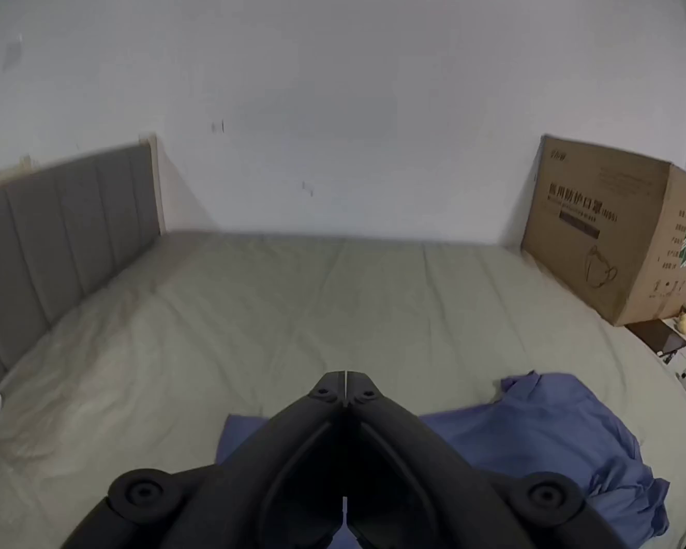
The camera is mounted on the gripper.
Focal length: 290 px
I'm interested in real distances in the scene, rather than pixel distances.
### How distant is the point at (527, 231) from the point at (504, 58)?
Approx. 721 mm.

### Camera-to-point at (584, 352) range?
Approx. 531 mm.

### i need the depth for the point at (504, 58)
Approx. 780 mm.

